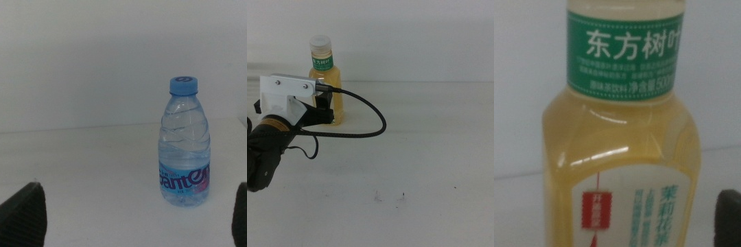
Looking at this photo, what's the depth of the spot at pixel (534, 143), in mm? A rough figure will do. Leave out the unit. 322
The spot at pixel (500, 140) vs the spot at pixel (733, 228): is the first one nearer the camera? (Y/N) N.
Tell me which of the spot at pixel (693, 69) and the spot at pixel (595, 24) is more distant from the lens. spot at pixel (693, 69)
